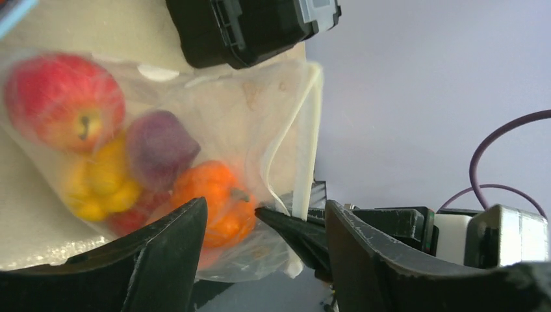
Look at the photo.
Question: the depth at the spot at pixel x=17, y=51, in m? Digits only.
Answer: 0.275

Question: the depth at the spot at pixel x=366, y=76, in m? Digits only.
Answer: 0.805

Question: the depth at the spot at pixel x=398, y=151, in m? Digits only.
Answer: 0.777

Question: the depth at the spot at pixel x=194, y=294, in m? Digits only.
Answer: 0.441

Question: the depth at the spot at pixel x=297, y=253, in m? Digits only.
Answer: 0.242

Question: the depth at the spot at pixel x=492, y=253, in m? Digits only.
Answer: 0.154

